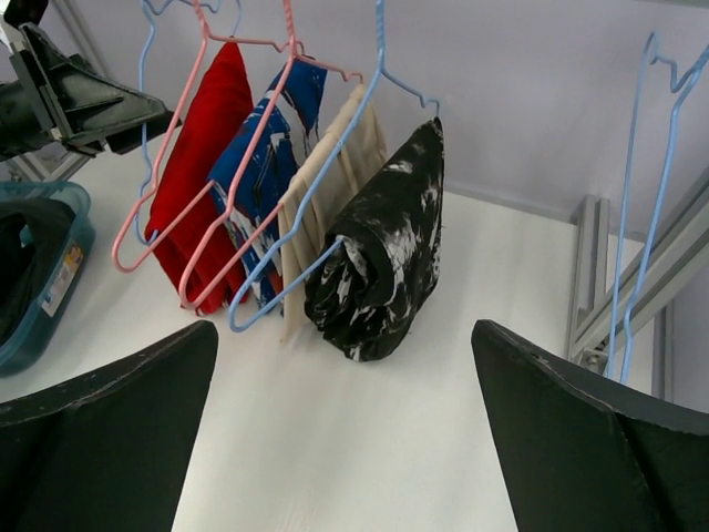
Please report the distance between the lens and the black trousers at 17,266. Roughly 66.5 cm
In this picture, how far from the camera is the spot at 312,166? Roughly 44.4 cm
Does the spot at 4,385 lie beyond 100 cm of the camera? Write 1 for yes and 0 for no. 0
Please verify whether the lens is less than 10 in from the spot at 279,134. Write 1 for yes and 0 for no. 0
